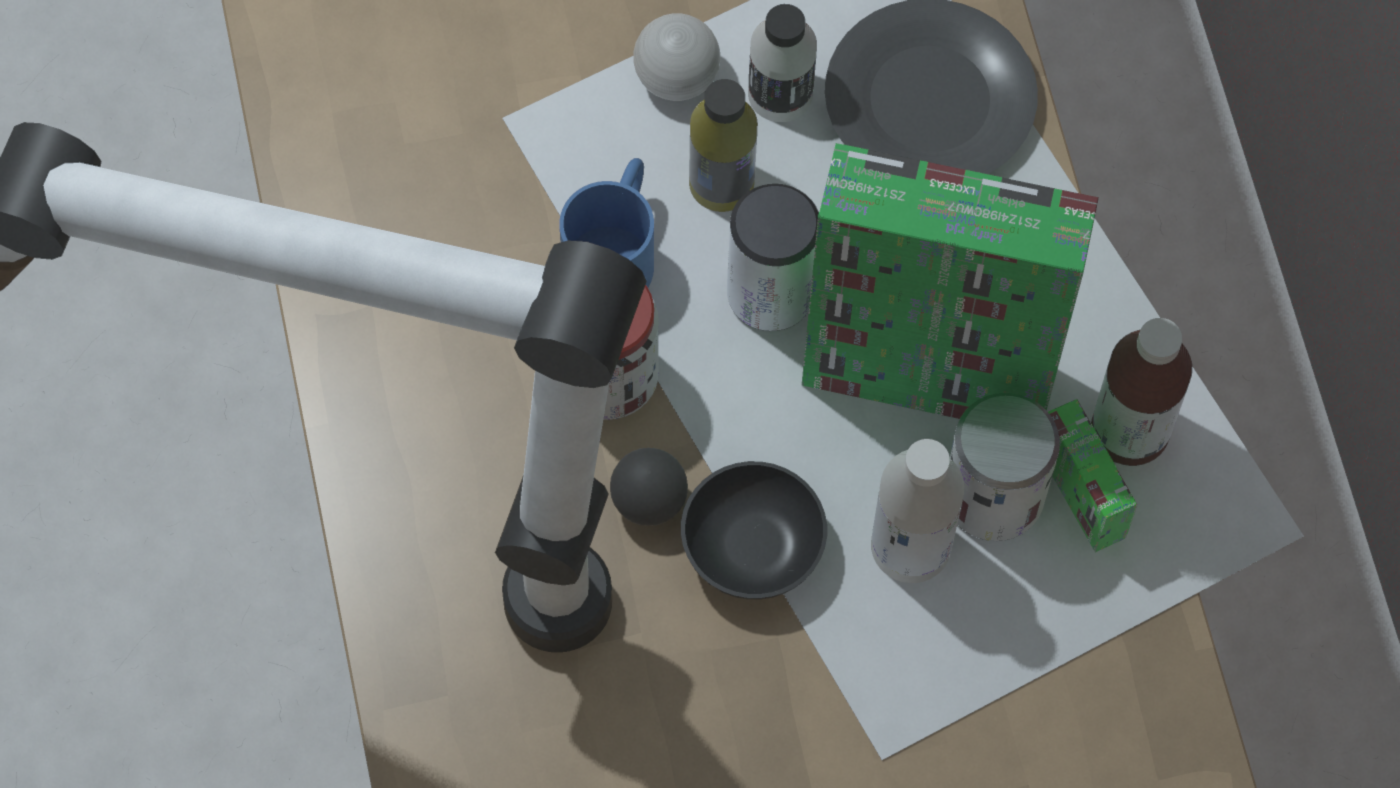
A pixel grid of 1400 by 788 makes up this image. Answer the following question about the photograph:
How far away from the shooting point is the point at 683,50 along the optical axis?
2.594 metres

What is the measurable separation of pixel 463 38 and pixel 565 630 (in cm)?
50.7

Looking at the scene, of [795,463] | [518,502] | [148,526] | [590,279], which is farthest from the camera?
[148,526]

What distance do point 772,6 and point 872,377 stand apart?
0.344m

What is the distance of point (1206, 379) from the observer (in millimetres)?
3271

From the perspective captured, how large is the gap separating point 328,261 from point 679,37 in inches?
24.08

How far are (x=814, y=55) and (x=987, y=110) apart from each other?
0.155m

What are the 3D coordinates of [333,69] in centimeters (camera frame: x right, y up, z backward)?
(-28.4, 25.1, -265.9)

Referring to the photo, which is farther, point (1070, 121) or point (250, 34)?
point (1070, 121)

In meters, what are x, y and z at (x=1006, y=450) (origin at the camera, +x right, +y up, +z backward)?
(0.216, -0.040, -2.418)

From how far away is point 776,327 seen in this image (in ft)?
8.409

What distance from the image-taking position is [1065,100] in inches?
133.38

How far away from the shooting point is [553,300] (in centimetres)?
198.2

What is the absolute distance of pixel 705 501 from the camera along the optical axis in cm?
250.0

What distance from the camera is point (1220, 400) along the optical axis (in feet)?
10.704

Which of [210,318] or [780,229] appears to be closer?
[780,229]

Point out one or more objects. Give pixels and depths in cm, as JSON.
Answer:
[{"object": "can", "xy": [1004, 464], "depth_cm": 241.4}, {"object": "bowl", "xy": [754, 530], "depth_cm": 250.6}]

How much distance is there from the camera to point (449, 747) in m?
2.444
